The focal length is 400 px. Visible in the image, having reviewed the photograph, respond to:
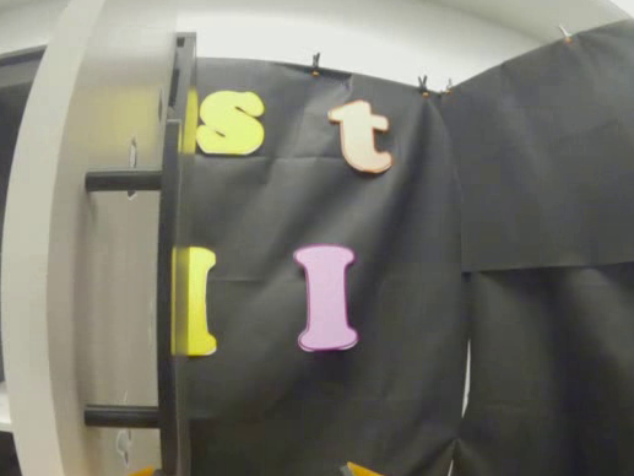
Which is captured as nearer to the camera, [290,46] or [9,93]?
[9,93]

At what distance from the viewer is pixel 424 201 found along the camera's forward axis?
43.54 inches

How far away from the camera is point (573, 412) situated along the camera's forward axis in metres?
0.684

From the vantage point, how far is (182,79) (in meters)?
0.482

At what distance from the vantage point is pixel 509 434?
31.84 inches

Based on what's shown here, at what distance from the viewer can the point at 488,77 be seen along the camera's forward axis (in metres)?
1.045

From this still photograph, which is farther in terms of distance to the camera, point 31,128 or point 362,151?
point 362,151

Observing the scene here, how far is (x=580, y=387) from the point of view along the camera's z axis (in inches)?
27.29

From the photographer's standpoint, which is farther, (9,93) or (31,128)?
(9,93)

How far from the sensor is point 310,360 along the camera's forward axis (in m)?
0.913

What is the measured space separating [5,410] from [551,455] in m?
1.104

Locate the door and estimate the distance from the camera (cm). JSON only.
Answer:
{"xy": [80, 275], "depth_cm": 11.1}

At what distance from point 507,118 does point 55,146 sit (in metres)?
1.152

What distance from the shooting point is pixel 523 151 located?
939 mm

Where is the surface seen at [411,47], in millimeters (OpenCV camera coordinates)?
(385, -839, 1305)

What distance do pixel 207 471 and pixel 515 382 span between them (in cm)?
83.3

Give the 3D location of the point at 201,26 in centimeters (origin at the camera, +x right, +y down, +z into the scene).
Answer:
(-33.6, -85.7, 113.3)

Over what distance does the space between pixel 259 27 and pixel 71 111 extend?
1.347 m
